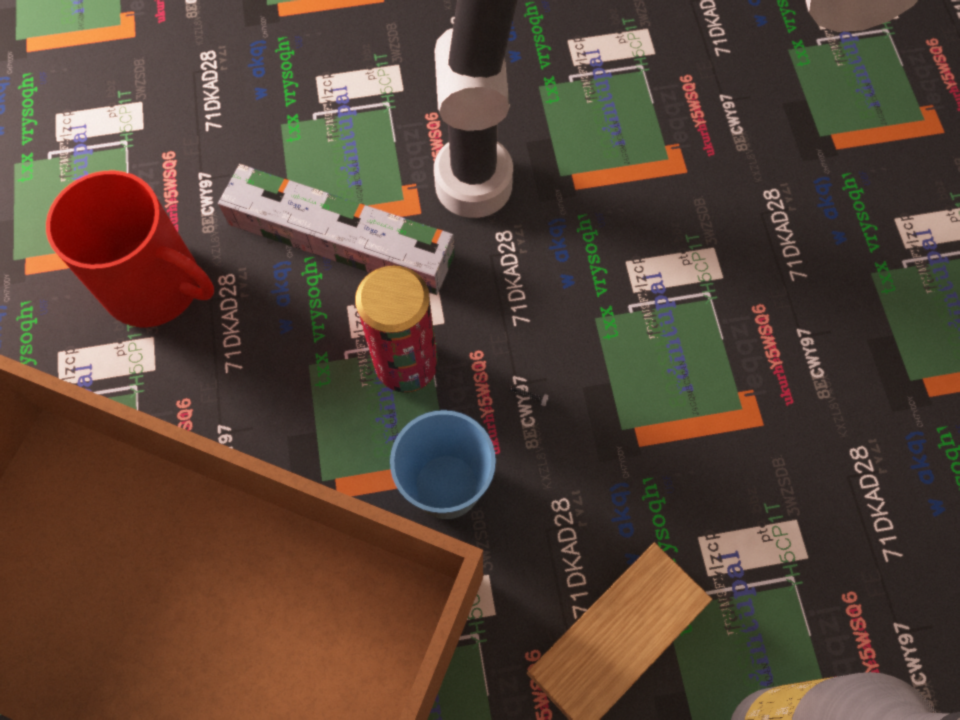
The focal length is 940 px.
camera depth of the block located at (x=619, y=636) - 68.3cm
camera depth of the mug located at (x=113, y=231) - 80.6cm
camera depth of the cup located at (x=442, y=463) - 75.9cm
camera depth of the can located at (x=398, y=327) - 66.4cm
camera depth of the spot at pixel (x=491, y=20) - 63.3cm
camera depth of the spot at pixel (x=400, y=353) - 70.2cm
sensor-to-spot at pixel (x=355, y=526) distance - 68.2cm
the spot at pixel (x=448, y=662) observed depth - 69.0cm
